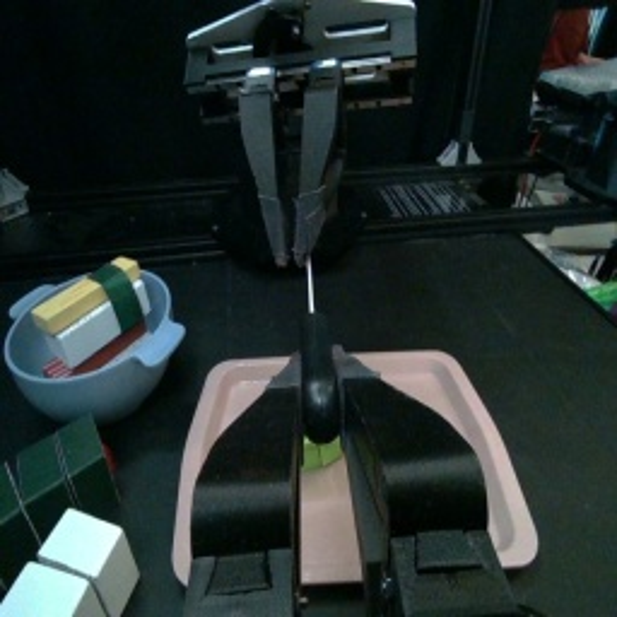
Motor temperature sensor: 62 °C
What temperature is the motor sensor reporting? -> The motor temperature sensor reads 62 °C.
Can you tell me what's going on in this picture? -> Two robot grippers face each other over a dark table, with a black-handled tool between them, a tray below, and a bowl and blocks off to the left.
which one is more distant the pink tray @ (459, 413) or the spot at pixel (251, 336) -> the spot at pixel (251, 336)
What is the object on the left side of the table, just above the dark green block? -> It is a grey-blue bowl with handles, holding a few colored blocks.
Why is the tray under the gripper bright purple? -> It isn't purple; the tray is pink.
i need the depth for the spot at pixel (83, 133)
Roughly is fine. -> roughly 57 centimeters
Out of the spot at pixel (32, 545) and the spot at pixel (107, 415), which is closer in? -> the spot at pixel (32, 545)
